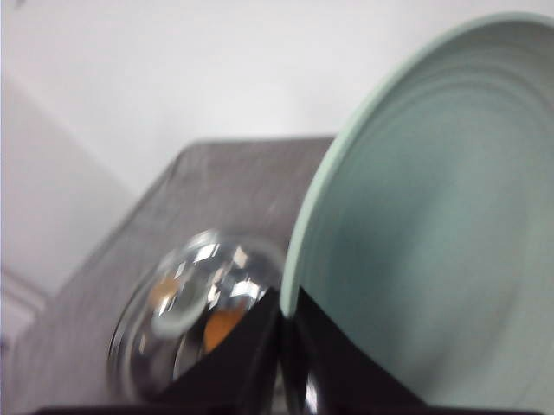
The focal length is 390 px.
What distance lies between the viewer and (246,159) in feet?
2.91

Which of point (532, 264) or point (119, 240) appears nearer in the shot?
point (532, 264)

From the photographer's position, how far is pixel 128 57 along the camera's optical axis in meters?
0.93

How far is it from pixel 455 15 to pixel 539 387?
0.49m

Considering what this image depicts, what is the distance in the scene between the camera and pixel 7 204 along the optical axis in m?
1.33

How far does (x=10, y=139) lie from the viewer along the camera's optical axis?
1.30 metres

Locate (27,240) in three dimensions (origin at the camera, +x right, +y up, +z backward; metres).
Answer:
(-0.910, -0.122, -1.391)

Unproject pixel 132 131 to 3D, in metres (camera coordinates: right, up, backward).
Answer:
(-0.476, 0.233, -1.225)

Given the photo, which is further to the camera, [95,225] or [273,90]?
[95,225]

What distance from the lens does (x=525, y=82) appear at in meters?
0.16

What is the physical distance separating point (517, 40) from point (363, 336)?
124 mm

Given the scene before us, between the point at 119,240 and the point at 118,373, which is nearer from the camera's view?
the point at 118,373

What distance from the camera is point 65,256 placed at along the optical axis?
1501mm

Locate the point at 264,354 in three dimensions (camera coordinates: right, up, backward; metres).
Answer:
(-0.004, -0.033, -0.087)

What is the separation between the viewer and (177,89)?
0.94m

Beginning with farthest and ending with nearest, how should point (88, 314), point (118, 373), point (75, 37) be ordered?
point (75, 37)
point (88, 314)
point (118, 373)

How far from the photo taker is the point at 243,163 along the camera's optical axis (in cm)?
88.0

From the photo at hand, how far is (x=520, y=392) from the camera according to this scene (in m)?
0.18

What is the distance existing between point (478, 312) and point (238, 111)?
0.78 metres

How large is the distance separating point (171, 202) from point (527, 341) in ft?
2.67

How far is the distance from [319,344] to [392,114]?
0.09m

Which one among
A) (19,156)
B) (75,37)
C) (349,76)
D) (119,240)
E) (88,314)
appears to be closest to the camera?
(349,76)
